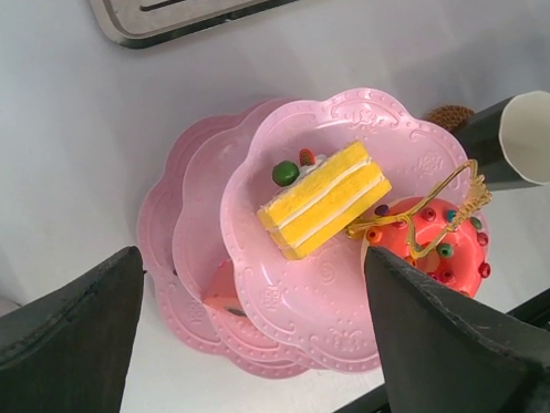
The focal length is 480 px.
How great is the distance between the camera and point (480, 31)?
1.848 ft

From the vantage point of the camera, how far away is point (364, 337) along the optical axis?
0.268 metres

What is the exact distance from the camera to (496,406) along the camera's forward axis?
69 millimetres

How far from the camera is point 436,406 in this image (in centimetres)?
9.2

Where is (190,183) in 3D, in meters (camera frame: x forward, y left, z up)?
(0.344, 0.061, 0.017)

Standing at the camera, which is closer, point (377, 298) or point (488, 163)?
point (377, 298)

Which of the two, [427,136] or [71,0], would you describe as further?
[71,0]

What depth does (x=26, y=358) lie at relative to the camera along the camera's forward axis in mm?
73

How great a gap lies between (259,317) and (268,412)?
247 millimetres

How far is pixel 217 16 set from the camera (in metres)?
0.484

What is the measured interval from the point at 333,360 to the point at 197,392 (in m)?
0.227

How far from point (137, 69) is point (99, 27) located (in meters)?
0.056

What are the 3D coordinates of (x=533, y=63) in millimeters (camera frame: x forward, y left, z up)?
(576, -311, 172)

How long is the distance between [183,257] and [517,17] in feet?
1.663

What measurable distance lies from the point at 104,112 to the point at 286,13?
21.8 cm

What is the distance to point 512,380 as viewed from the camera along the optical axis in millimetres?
65

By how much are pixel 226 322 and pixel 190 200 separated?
9.2cm

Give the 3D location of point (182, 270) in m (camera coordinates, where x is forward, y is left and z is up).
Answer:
(0.337, 0.066, -0.046)

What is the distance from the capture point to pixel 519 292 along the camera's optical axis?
0.532 m

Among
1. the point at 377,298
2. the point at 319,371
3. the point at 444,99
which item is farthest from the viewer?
the point at 444,99

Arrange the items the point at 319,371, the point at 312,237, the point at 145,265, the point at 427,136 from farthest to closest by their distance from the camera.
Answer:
the point at 319,371
the point at 145,265
the point at 427,136
the point at 312,237

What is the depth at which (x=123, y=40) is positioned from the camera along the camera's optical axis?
456mm

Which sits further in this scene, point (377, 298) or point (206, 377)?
point (206, 377)
